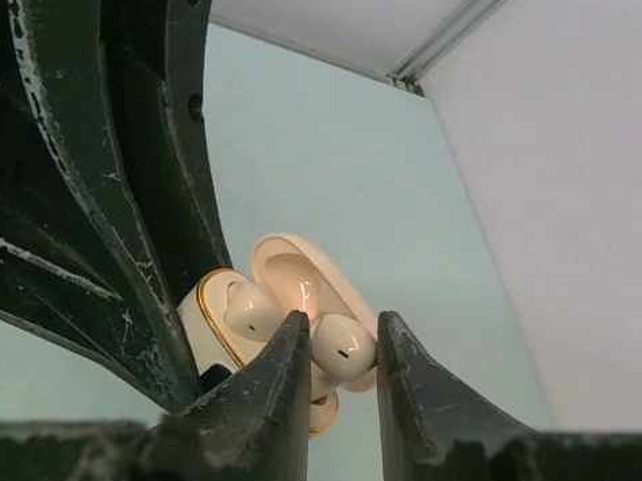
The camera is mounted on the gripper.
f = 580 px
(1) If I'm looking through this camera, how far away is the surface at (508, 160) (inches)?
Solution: 33 in or so.
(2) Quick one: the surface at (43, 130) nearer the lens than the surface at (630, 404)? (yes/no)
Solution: Yes
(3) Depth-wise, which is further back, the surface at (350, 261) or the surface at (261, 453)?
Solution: The surface at (350, 261) is further.
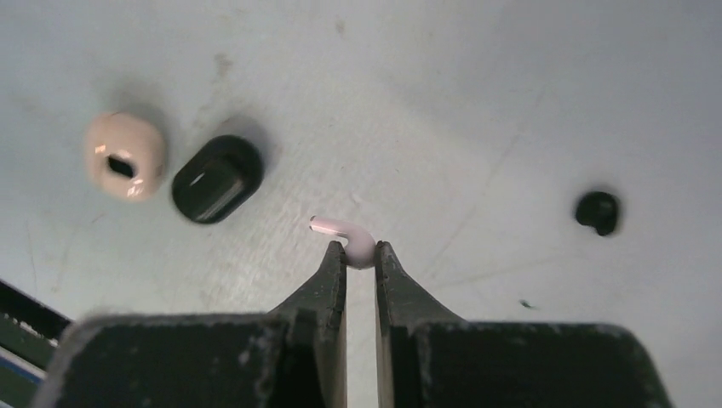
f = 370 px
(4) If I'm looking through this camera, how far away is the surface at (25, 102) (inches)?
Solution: 9 in or so.
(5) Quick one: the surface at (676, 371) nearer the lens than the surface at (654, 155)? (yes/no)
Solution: No
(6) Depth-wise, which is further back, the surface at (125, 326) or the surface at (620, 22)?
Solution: The surface at (620, 22) is further.
